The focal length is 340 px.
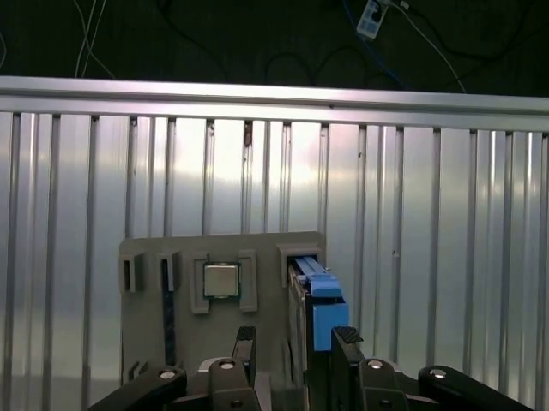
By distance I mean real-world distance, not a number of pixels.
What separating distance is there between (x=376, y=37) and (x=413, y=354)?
1.17m

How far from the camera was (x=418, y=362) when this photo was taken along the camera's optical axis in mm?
355

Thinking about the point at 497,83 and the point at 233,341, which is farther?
the point at 497,83

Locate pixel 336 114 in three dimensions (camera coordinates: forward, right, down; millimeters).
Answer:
(356, 67, -101)

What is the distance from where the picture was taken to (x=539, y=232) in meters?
0.36

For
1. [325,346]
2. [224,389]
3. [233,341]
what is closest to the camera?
[224,389]

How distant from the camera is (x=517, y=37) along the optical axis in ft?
4.04

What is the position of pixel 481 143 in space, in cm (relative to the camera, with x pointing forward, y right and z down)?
(36.0, 22.3, -7.2)

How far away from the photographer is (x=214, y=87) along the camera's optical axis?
1.157 ft

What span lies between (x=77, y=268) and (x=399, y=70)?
3.985 ft

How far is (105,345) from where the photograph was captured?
346mm

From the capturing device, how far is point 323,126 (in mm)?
362

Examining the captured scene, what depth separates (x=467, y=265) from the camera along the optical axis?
35.9 cm

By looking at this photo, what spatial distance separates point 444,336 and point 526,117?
0.25 meters

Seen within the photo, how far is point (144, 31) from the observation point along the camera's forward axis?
1.19 metres

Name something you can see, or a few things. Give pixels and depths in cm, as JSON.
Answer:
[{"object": "disk", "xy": [321, 308], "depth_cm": 19.2}, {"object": "small square chip", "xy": [220, 279], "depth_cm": 33.0}]

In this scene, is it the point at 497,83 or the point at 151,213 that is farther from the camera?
the point at 497,83

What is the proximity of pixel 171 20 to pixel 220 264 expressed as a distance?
1.16 meters
